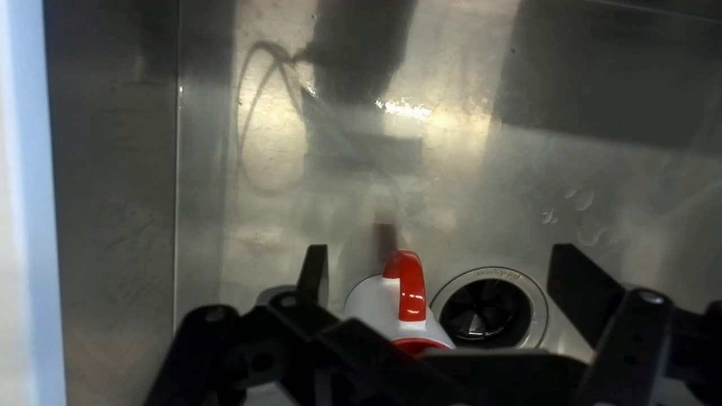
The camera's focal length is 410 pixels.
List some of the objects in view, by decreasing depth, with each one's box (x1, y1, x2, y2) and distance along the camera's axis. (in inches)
- metal sink drain: [431, 267, 547, 348], 16.0 in
- stainless steel sink: [175, 0, 722, 316], 13.2 in
- white and red mug: [345, 250, 455, 355], 12.3 in

